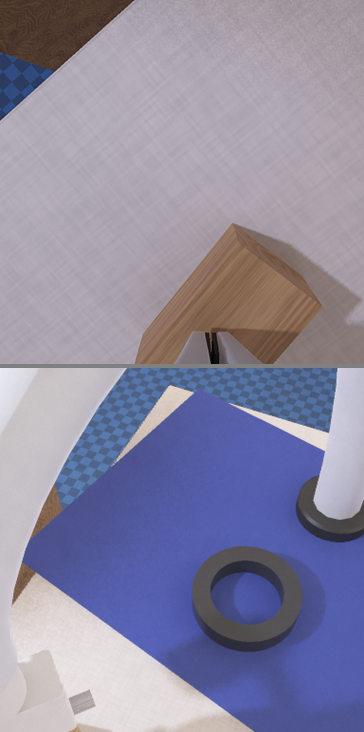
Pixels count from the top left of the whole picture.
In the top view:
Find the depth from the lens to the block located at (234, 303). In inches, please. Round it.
6in.

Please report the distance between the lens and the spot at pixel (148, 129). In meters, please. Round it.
0.18m.

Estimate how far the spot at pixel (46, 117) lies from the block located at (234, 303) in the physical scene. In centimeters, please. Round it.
11cm.

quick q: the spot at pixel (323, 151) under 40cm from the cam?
Yes.

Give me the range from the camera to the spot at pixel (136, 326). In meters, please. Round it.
0.19m.

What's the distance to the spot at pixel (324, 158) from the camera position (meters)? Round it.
0.18m.

